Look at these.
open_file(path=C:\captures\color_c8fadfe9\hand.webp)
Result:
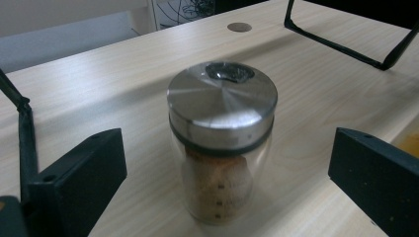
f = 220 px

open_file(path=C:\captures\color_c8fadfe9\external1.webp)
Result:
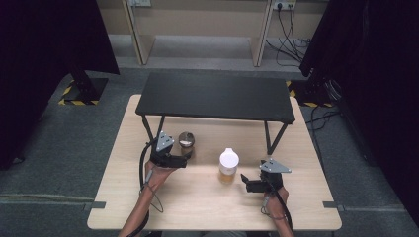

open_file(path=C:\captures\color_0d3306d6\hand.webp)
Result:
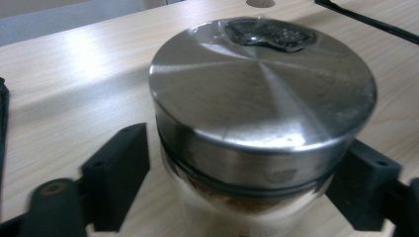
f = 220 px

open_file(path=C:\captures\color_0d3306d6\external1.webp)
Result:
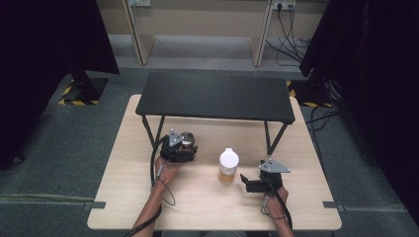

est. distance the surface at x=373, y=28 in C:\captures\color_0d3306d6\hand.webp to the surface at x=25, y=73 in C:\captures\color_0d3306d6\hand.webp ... 0.445 meters.
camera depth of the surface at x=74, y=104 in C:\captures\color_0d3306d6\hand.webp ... 0.202 meters.
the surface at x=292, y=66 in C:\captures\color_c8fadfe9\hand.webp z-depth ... 0.321 meters.
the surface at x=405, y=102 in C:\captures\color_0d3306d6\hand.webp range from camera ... 0.199 meters.
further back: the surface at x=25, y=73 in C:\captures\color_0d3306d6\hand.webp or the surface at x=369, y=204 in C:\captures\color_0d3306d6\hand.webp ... The surface at x=25, y=73 in C:\captures\color_0d3306d6\hand.webp.
